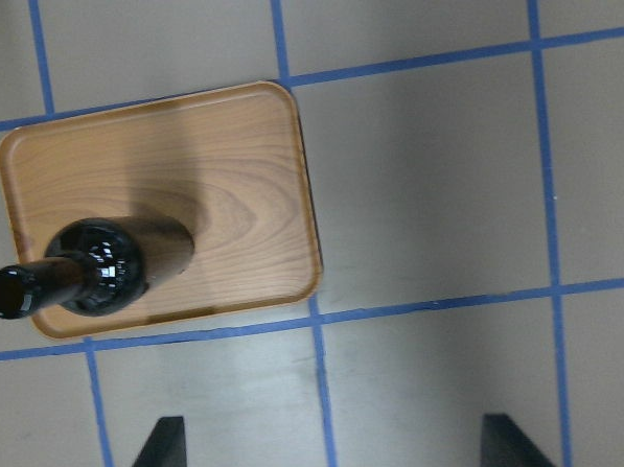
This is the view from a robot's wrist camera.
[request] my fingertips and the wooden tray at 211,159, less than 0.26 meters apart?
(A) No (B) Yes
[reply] A
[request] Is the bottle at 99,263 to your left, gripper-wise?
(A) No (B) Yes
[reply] B
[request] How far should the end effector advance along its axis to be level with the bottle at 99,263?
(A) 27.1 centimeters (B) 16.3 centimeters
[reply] B
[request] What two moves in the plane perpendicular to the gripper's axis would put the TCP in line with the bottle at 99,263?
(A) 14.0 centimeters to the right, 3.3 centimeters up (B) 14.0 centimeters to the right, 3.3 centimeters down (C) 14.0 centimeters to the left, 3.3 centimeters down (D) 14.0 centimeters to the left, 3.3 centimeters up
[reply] D
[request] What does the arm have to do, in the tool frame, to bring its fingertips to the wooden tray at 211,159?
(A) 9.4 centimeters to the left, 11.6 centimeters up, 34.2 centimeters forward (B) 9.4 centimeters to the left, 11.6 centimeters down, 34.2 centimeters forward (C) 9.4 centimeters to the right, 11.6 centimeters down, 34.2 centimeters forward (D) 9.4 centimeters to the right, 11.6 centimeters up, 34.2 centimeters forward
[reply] A
